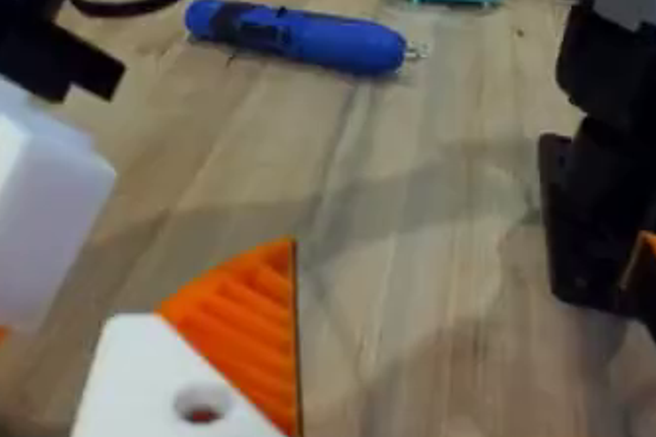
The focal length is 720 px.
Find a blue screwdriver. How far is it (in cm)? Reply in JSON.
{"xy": [353, 46], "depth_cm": 63.5}
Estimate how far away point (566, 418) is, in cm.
36.0
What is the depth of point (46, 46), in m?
0.204
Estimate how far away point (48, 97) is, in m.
0.210
